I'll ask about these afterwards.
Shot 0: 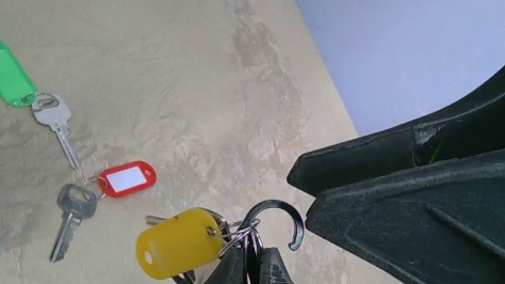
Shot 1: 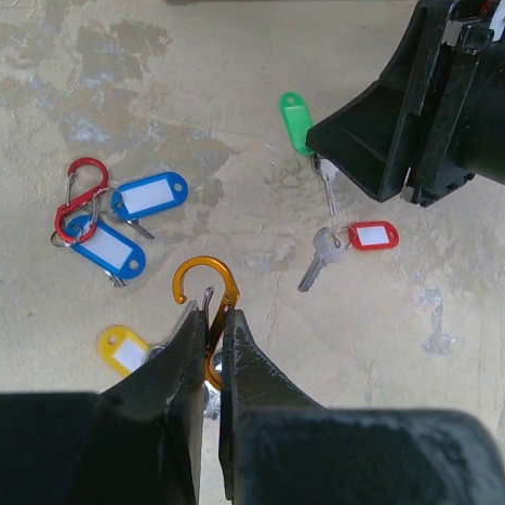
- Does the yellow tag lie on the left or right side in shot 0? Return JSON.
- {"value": "left"}
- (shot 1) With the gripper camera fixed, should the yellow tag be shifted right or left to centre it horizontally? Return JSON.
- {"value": "right"}
